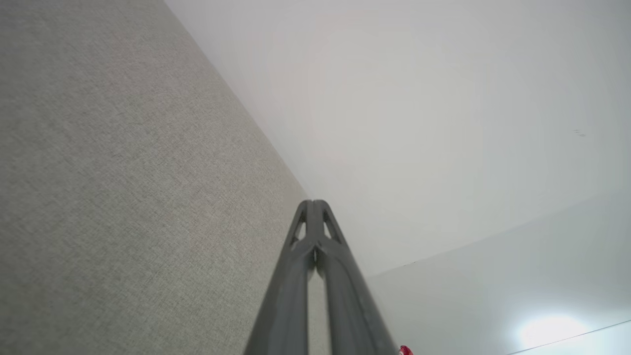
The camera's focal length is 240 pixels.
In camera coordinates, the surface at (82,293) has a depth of 13.2 cm.
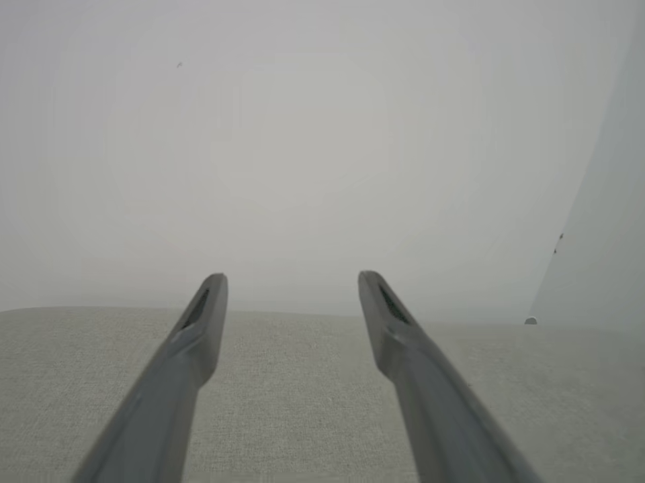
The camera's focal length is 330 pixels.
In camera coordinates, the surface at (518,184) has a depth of 68.6 cm.
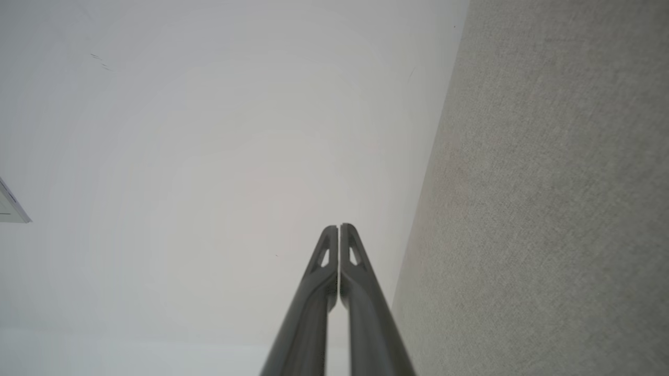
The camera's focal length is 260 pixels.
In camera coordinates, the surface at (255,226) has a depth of 64.6 cm.
